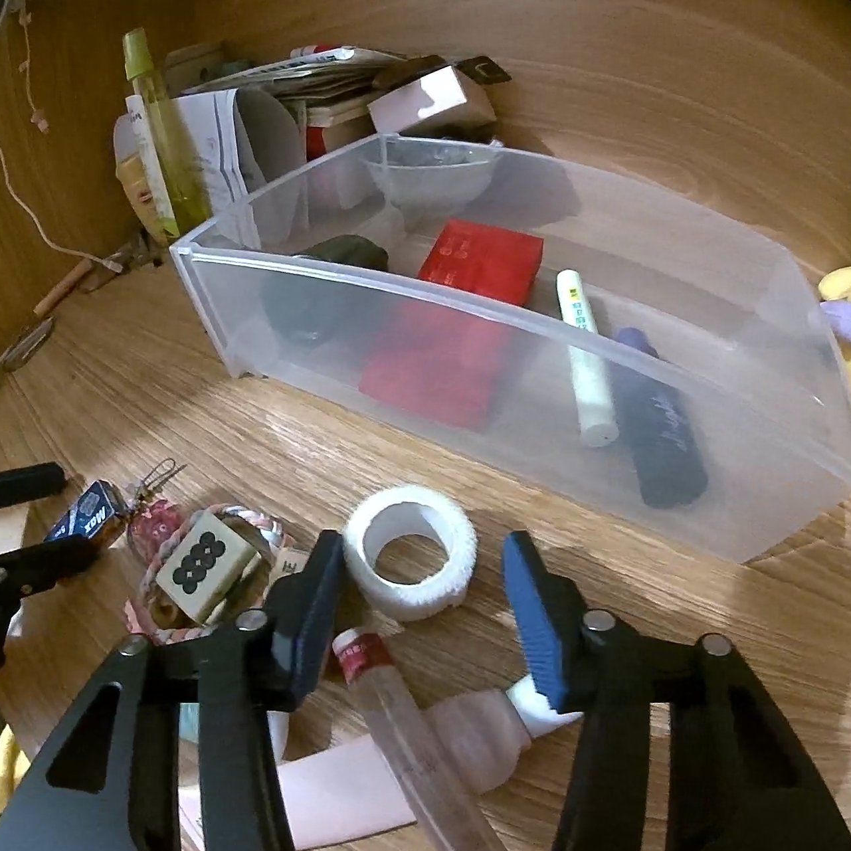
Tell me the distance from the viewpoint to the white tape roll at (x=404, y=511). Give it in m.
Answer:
It's about 0.123 m away.
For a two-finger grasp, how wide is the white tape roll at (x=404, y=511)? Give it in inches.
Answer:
Looks like 1.4 in.
